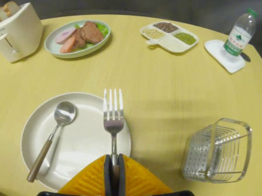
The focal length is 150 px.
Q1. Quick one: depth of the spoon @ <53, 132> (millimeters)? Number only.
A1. 239

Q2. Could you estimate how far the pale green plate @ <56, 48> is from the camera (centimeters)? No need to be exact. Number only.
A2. 40

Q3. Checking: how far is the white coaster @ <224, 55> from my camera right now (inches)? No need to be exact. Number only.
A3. 15

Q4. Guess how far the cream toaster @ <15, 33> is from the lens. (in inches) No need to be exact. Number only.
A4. 11

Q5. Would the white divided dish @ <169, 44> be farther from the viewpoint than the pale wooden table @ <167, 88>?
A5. Yes.

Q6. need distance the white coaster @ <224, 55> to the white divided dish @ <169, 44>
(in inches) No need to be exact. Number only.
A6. 7

